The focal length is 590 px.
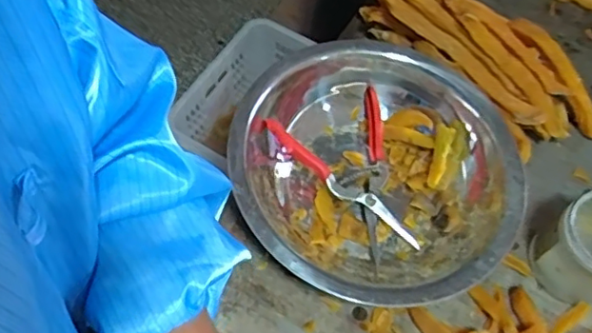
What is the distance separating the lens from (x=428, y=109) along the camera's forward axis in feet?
2.053

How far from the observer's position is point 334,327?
549 mm

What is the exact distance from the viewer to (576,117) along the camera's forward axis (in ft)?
2.172

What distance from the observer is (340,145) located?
2.111 feet

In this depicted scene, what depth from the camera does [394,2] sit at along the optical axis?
621 millimetres

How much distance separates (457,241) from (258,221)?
0.208 metres

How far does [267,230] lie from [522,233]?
281mm

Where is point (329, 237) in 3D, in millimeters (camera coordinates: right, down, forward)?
(33, 70, 577)

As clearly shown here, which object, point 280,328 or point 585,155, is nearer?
point 280,328

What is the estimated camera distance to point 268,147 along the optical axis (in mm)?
600

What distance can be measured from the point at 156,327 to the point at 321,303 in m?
0.279

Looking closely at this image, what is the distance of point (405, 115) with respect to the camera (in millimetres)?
641

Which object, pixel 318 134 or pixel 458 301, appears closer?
pixel 458 301

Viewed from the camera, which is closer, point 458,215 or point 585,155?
point 458,215

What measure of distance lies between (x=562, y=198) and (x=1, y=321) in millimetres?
574

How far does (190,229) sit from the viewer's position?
339 mm

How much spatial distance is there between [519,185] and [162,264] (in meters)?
0.368

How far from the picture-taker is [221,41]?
1.682 meters

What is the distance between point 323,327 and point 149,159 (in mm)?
287

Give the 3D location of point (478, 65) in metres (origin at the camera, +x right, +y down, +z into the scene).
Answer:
(0.192, -0.107, 0.619)

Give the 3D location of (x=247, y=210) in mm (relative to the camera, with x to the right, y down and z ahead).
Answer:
(-42, 38, 510)
